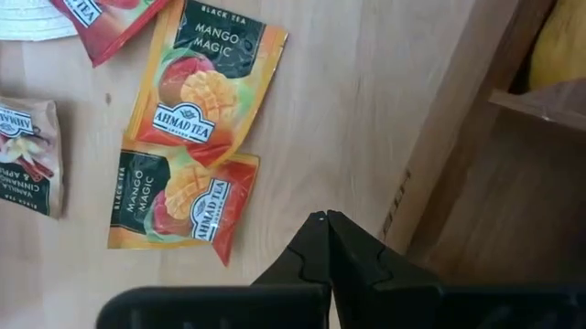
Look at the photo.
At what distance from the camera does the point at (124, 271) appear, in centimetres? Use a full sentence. From the viewpoint of this photo, the point at (124, 271) is 17.5 centimetres away.
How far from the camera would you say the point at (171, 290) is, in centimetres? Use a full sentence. From where the picture was taken, the point at (171, 290) is about 3.5 centimetres away.
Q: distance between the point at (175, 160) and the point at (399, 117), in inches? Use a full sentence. As the crow flies, the point at (175, 160) to the point at (399, 117) is 4.3 inches.
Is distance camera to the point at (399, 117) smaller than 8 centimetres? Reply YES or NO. NO
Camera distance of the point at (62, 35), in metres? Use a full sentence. The distance from the camera to the point at (62, 35) is 0.150 metres.
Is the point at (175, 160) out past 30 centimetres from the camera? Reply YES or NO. NO
